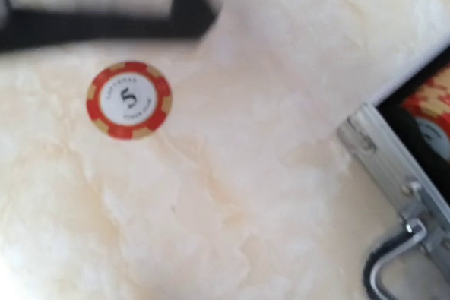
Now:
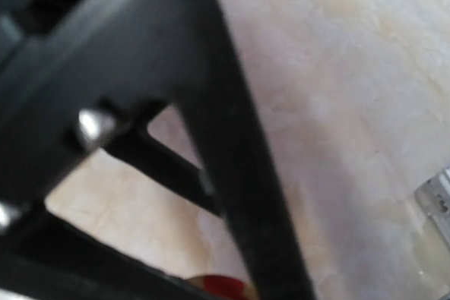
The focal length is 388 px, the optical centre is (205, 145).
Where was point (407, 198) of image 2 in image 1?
[329, 137]
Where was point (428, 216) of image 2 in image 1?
[353, 154]
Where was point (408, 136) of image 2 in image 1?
[325, 67]
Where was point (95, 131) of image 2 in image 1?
moved
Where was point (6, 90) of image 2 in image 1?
moved
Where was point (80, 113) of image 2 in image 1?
moved
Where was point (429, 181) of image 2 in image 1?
[348, 118]
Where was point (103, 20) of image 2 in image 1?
moved
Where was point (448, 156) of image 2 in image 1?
[371, 84]
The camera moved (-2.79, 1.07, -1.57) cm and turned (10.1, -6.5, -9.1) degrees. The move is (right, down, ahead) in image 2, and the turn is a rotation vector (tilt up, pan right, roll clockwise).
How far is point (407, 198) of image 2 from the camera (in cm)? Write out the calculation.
Match in image 1: (329, 137)
Lens distortion: too large to triangulate
Depth by eye ≈ 18.7 cm
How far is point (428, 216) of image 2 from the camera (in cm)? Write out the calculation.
Match in image 1: (353, 154)
Lens distortion: too large to triangulate
Depth by eye ≈ 18.1 cm
